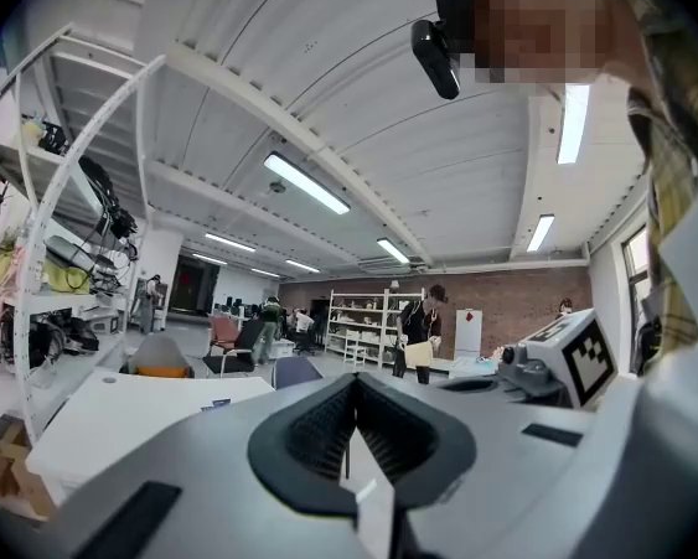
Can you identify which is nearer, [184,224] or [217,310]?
[184,224]

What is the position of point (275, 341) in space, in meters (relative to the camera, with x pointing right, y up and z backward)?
(-1.620, -1.377, -3.881)

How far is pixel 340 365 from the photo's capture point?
4.292 metres

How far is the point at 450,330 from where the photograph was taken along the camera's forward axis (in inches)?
163.21

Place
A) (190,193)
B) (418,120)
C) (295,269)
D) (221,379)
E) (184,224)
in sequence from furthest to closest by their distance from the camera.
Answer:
(295,269)
(184,224)
(190,193)
(418,120)
(221,379)

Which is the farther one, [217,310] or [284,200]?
[217,310]

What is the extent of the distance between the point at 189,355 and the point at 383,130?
459.3cm

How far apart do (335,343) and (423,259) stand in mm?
3465

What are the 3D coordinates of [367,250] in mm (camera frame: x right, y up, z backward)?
(483, 743, -4796)

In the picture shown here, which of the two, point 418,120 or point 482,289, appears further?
point 482,289

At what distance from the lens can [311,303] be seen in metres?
5.757

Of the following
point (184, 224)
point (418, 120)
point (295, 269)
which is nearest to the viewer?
point (418, 120)

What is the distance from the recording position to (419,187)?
2.305 metres

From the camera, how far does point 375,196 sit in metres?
2.520

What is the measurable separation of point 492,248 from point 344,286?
160.83 inches

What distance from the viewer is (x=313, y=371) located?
1.343 meters

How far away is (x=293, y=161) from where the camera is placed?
2.058 m

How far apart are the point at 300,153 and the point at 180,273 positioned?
477.9 cm

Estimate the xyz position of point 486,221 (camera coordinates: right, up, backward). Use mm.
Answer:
(2371, 1007, -2722)

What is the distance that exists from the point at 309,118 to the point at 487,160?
196.8 cm

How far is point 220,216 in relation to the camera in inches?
135.90

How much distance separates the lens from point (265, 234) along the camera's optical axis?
14.024 feet

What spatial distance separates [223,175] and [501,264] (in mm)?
5748
